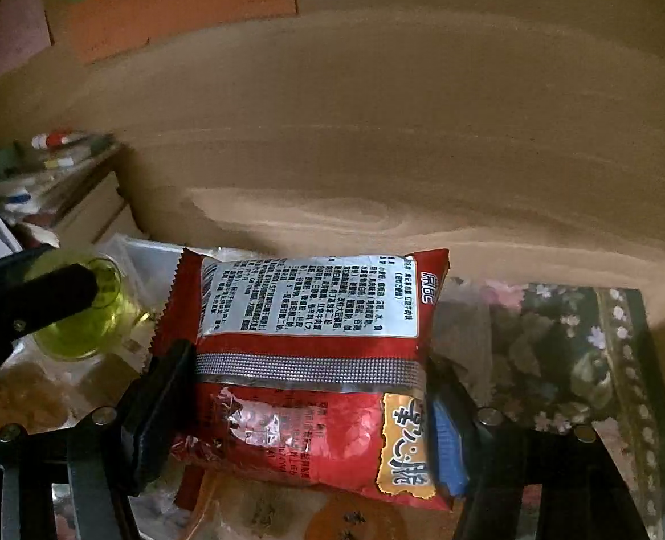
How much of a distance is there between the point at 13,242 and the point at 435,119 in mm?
361

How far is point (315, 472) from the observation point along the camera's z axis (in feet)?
0.27

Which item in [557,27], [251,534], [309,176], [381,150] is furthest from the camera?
[309,176]

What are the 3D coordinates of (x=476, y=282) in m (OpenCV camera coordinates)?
(0.113, 0.010, 0.261)

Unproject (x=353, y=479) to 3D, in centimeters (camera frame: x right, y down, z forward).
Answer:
(0.7, 5.5, 8.1)

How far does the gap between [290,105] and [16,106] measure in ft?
1.13

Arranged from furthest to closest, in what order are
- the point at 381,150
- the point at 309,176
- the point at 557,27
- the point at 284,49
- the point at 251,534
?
the point at 309,176
the point at 381,150
the point at 284,49
the point at 557,27
the point at 251,534

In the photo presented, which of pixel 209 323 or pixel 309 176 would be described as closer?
pixel 209 323

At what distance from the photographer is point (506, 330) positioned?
230 mm

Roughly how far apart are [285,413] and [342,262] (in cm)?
5.1

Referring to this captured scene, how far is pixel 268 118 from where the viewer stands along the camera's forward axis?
22.5 cm

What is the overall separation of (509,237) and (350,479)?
22.2 centimetres

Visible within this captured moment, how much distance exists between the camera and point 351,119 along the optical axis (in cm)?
21.4

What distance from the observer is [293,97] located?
0.694 ft

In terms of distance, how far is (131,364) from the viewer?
5.10 inches

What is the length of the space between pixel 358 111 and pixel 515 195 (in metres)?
0.12

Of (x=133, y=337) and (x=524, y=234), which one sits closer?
(x=133, y=337)

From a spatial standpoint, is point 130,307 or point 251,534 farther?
point 130,307

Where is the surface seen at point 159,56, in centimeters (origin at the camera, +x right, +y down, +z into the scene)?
(-12.3, -15.8, 20.1)

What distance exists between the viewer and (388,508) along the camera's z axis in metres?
0.09

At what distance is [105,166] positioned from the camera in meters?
0.26

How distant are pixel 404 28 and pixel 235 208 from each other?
0.20 metres

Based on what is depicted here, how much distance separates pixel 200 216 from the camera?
12.17 inches
